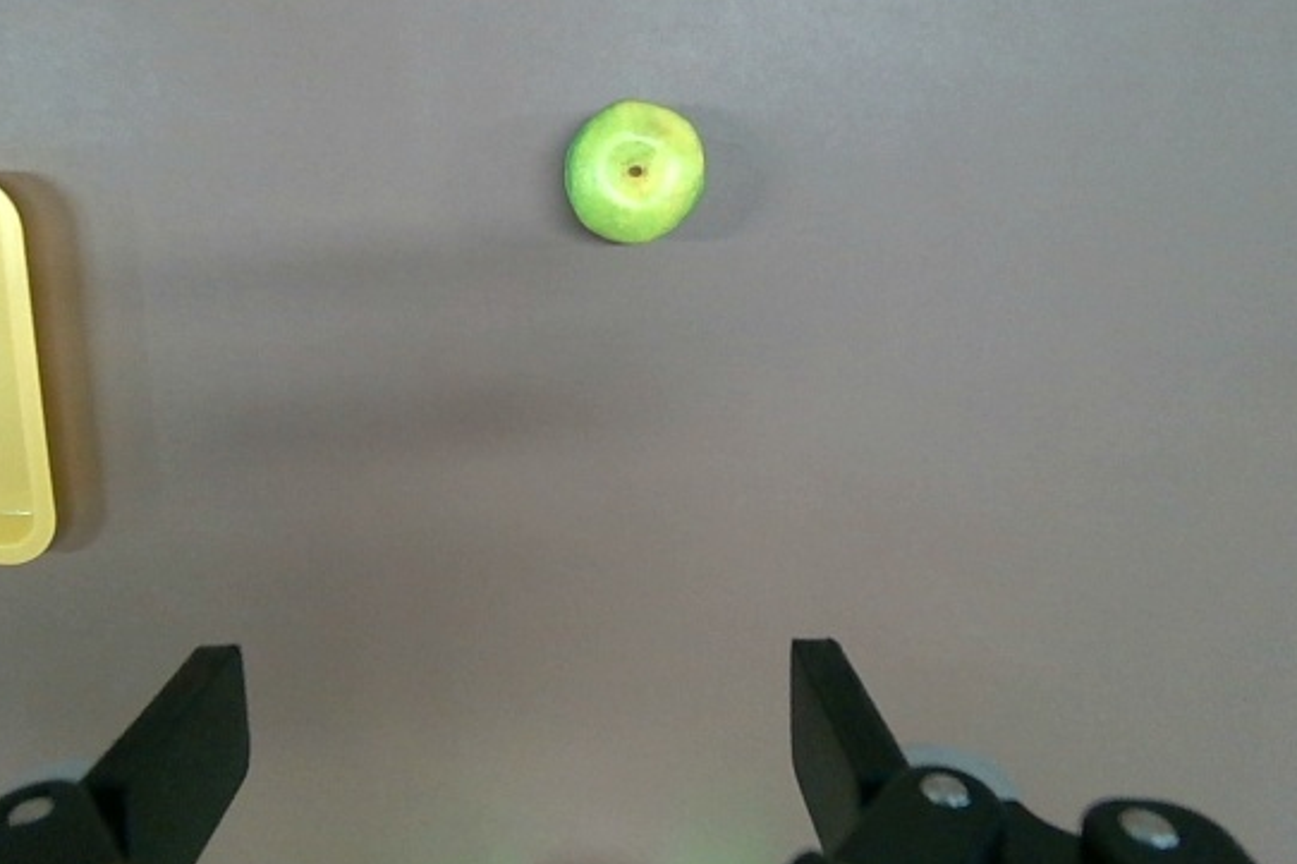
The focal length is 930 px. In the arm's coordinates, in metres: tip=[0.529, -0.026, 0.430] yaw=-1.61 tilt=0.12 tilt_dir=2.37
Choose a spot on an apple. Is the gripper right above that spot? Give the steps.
Apple: pixel (635, 168)
Where the gripper would land: (610, 279)
Gap right in the image ≈ 0.016 m
Gap up in the image ≈ 0.071 m
Image right, in the arm's axes = (cos(yaw), sin(yaw)) = (cos(-1.61), sin(-1.61)) = (-0.039, -0.999)
Image up, in the arm's axes = (-sin(yaw), cos(yaw)) = (0.999, -0.039)
Move = gap right × image right + gap up × image up = 0.016 × (-0.039, -0.999) + 0.071 × (0.999, -0.039) = (0.070, -0.019) m
New position = tip + move = (0.529, -0.026) + (0.070, -0.019) = (0.599, -0.045) m
Length of the move = √(0.070² + (-0.019)²) = 0.073 m
Lined up (within 0.02 m)? 0.073 ≥ 0.02, so no
